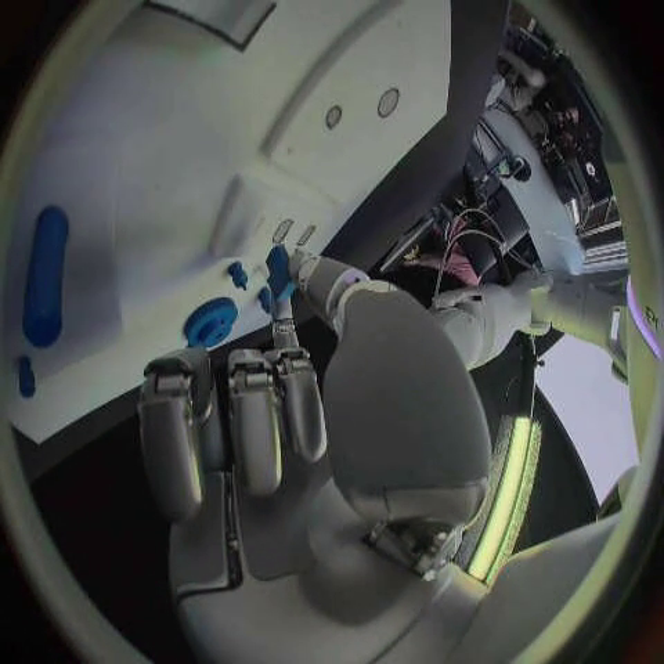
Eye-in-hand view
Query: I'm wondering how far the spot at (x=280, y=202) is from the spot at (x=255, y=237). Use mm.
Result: That's roughly 30 millimeters.
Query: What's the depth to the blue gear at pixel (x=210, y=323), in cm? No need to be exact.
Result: Estimated at 17 centimeters.
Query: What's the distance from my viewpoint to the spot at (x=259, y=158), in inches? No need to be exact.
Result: Looks like 3 inches.
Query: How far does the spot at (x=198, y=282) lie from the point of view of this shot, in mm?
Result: Roughly 131 millimeters.
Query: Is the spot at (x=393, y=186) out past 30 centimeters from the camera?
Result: no
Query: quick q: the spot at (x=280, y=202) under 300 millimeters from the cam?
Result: yes
